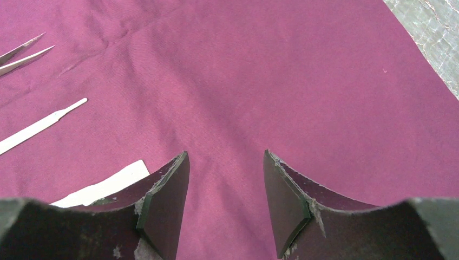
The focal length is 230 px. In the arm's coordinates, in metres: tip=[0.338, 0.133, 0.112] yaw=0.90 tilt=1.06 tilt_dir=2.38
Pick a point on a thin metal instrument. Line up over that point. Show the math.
Thin metal instrument: at (50, 120)
Going straight down, the gripper lands at: (212, 162)
Error right in the image ≈ -0.163 m
Error up in the image ≈ 0.040 m
Image right, in the arm's axes = (cos(yaw), sin(yaw)) = (cos(0.90), sin(0.90)) = (0.622, 0.783)
Image up, in the arm's axes = (-sin(yaw), cos(yaw)) = (-0.783, 0.622)
Move = error right · image right + error up · image up = -0.163 · (0.622, 0.783) + 0.040 · (-0.783, 0.622) = (-0.133, -0.103) m
Goal = tip + move = (0.338, 0.133) + (-0.133, -0.103) = (0.205, 0.030) m
Length of the move = √((-0.133)² + (-0.103)²) = 0.168 m
Lined up before moving (within 0.02 m)? 0.168 ≥ 0.02, so no
